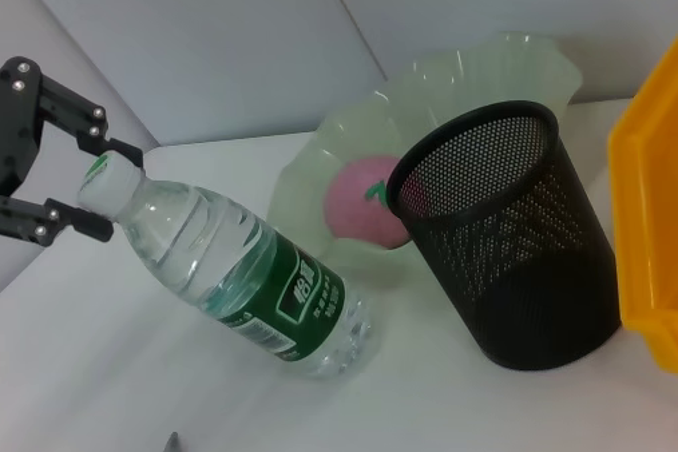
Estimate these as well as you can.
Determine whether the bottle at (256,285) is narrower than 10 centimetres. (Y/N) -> Y.
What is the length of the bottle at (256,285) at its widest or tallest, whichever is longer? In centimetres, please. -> About 18.4 centimetres.
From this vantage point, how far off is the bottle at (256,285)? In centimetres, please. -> About 41.9 centimetres.
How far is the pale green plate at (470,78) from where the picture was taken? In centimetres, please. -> About 56.9 centimetres.
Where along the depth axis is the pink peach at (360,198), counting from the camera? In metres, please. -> About 0.509 metres.
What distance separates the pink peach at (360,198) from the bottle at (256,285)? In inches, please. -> About 4.8 inches.
